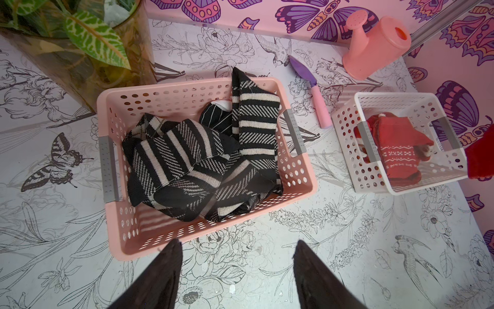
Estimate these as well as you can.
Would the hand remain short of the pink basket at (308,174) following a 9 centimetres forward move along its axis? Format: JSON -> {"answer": true}
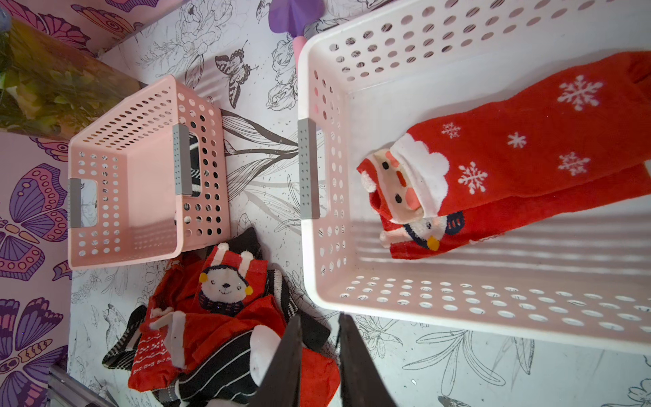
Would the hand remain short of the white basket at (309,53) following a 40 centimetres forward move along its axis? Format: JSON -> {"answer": false}
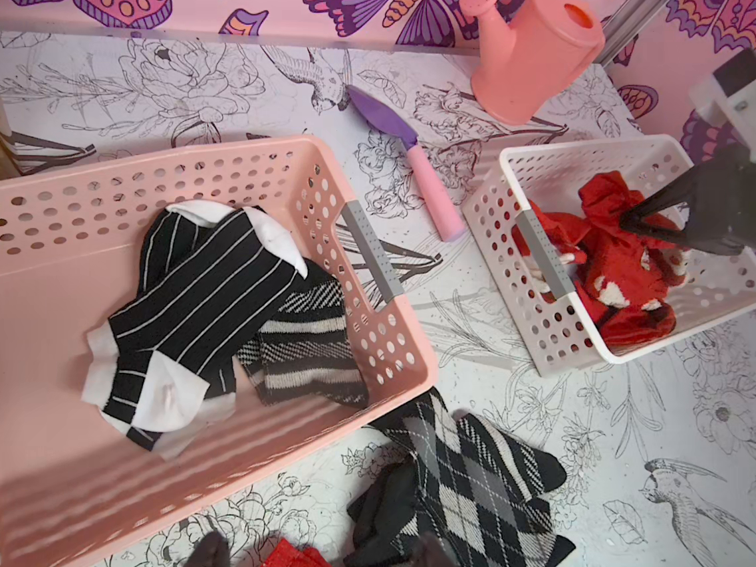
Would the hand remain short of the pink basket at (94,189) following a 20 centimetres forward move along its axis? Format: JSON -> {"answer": true}
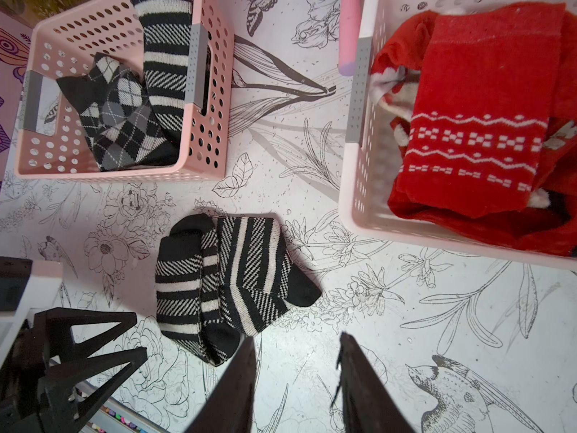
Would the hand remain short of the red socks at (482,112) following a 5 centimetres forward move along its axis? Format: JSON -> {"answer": true}
